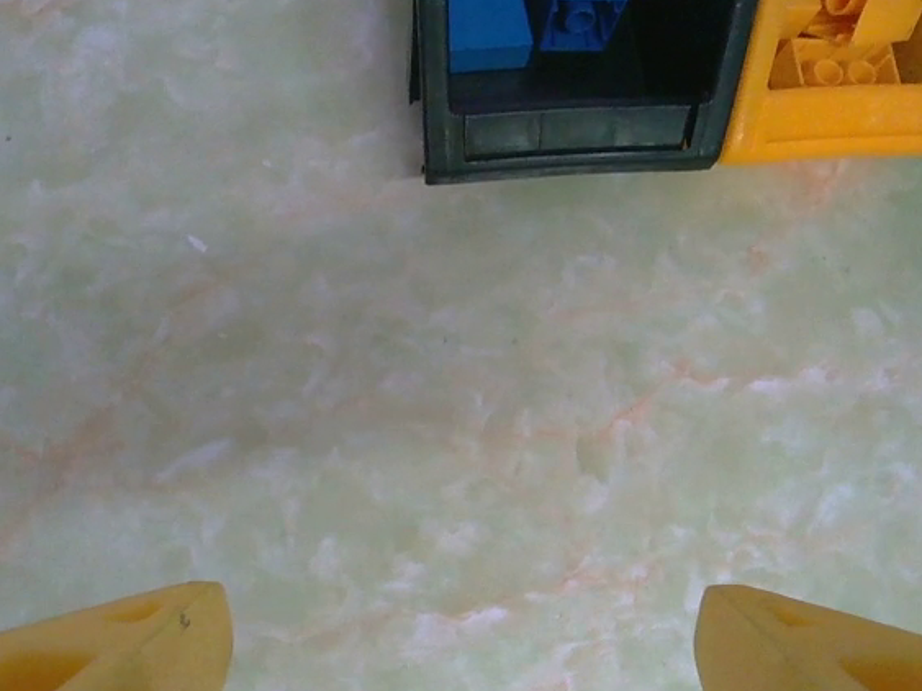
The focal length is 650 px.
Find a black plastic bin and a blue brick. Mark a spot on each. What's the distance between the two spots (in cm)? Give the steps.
Black plastic bin: at (646, 103), depth ≈ 24.5 cm
Blue brick: at (577, 15), depth ≈ 28.4 cm
Difference in the image plane ≈ 5.9 cm
Depth difference = 28.4 − 24.5 = 3.9 cm
Straight-line distance = √(difference in the image plane² + depth difference²) = √(5.9² + 3.9²) = 7.1 cm
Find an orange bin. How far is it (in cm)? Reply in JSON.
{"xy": [860, 67], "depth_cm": 28.7}
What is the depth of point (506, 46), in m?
0.276
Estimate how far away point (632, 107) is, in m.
0.244
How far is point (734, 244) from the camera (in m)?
0.286
